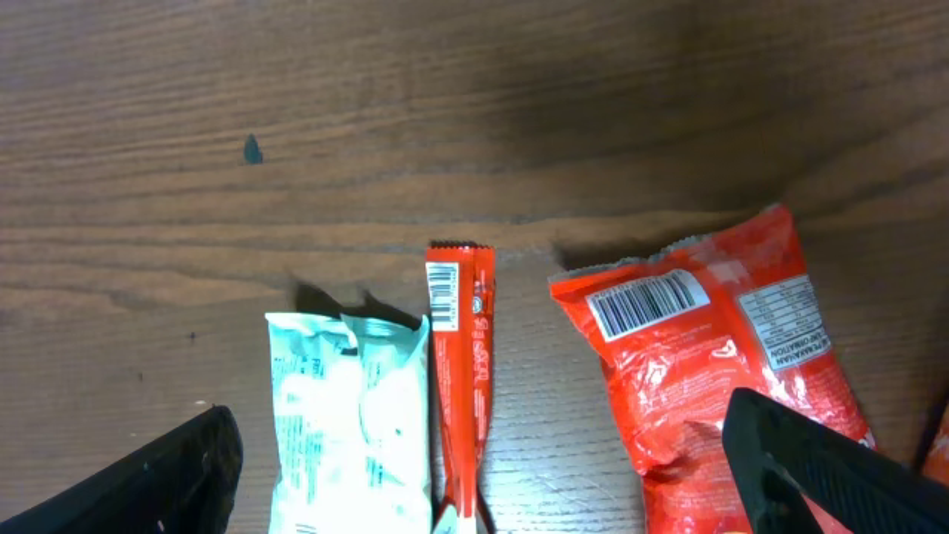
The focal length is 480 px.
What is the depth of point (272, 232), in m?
0.25
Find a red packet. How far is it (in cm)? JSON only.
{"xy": [460, 266], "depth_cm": 23.0}
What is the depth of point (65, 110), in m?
0.27
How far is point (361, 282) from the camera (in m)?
0.24
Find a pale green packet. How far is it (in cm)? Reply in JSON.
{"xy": [347, 361], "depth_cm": 21.9}
